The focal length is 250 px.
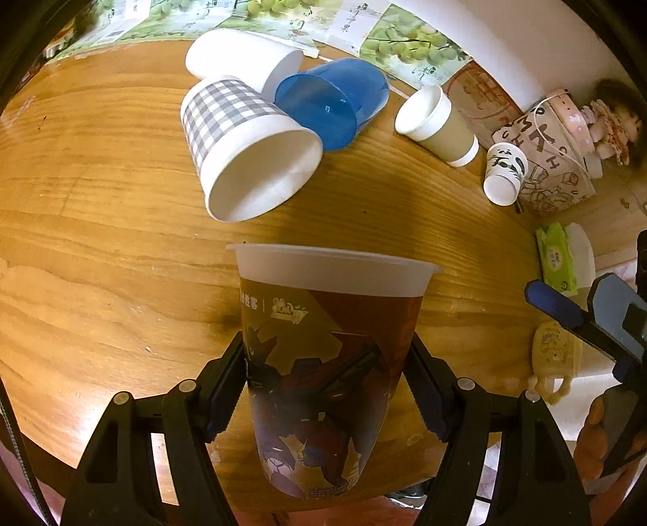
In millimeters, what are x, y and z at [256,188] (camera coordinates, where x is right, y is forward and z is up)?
(-41, 140, 49)

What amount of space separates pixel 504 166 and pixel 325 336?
0.331 metres

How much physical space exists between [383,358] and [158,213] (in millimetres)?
150

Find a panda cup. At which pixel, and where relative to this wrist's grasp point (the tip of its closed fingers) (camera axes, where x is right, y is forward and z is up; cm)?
[505,169], offset (23.6, 10.9, 16.6)

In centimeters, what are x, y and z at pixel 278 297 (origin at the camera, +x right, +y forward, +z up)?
(-1.4, 7.3, -0.8)

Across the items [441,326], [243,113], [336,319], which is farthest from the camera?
[441,326]

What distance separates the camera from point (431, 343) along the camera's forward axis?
185 mm

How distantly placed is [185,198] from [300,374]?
0.130m

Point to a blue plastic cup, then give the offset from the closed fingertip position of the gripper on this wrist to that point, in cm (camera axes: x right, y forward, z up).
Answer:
(335, 100), offset (0.8, 0.8, 14.9)

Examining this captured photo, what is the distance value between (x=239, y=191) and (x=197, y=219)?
36 millimetres

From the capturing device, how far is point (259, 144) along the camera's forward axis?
3.75 inches

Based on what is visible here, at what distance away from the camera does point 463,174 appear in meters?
0.265

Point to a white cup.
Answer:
(239, 56)

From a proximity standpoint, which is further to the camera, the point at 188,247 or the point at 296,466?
the point at 188,247

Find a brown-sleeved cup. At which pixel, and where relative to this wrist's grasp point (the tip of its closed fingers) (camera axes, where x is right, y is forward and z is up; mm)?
(436, 121), offset (107, 57, 176)

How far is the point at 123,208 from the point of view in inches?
4.69

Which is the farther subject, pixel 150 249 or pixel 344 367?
pixel 150 249

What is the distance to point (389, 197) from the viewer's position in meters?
0.201

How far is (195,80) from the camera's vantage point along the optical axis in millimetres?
156

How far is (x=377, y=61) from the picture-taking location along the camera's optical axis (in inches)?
10.56

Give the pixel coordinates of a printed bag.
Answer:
(553, 162)

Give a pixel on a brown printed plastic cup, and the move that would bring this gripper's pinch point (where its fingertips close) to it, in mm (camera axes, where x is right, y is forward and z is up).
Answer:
(323, 364), offset (0, -58, 6)

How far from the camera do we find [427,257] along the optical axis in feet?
0.664
